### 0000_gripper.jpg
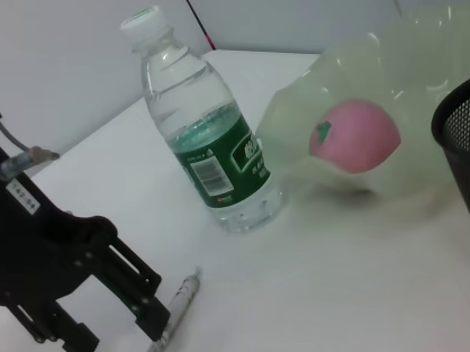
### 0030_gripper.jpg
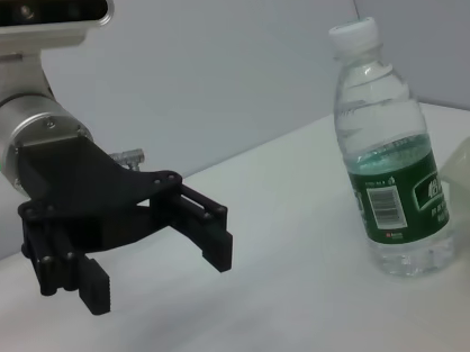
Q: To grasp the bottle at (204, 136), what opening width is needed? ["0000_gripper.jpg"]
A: roughly 0.057 metres
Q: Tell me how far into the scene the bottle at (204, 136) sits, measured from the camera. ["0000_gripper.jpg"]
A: roughly 0.480 metres
